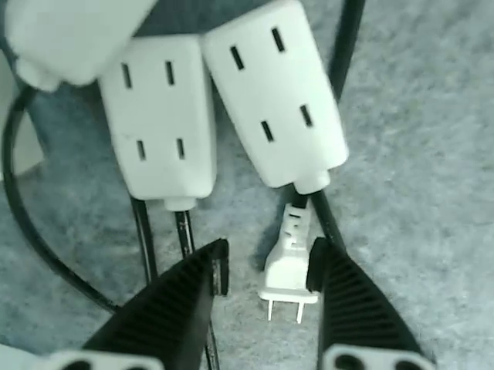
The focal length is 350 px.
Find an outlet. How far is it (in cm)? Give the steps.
Position in the image: (274, 92)
Edge pixels: (230, 119), (331, 83)
Apparent size = sqrt((331 - 230)**2 + (119 - 83)**2) = 107 px
Actual size ~ 3.0 cm
Distance from the camera = focal length * actual size / apparent size = 350 * 3.0 / 107 = 9.8 cm
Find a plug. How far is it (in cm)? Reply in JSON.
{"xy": [289, 270], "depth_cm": 13.4}
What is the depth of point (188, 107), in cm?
9.9
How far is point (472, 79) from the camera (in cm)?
11.5
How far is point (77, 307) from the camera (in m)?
0.152
